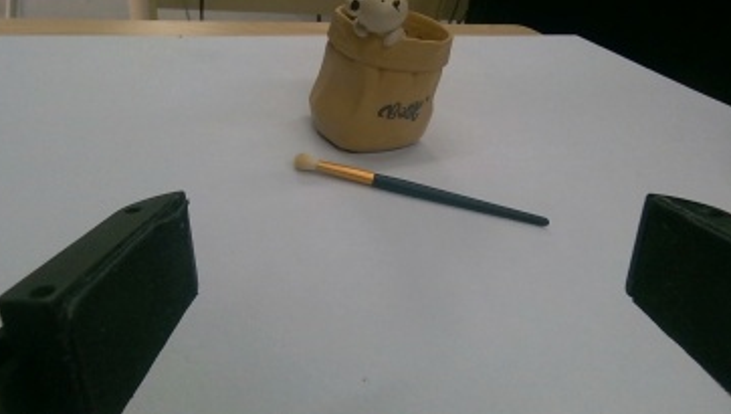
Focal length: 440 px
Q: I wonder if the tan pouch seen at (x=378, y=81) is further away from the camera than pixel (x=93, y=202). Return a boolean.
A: True
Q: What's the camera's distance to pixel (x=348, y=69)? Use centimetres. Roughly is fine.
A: 26 centimetres
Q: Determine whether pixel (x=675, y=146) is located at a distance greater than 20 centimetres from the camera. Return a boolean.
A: True
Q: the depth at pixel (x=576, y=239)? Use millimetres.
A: 263 millimetres
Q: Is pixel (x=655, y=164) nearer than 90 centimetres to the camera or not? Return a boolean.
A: True
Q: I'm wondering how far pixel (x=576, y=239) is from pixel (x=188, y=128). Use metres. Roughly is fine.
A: 0.25 metres
